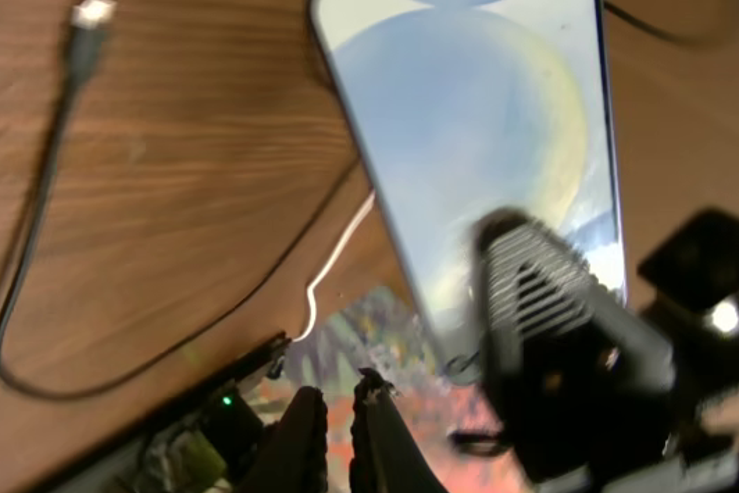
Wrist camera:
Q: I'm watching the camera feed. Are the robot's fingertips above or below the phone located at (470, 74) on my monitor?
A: below
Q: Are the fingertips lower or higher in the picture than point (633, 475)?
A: higher
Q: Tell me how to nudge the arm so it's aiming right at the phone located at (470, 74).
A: right: 0.045m, up: 0.060m
